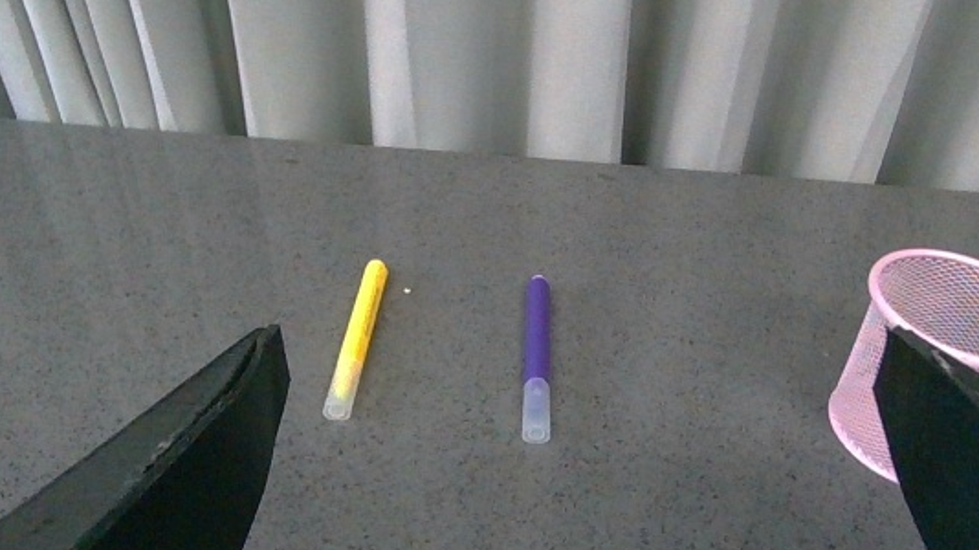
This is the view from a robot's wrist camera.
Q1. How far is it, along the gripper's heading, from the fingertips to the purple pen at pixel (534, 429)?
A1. Around 8.2 inches.

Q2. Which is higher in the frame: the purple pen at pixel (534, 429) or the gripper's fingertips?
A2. The gripper's fingertips.

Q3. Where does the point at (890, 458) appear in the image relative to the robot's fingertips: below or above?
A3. Below.

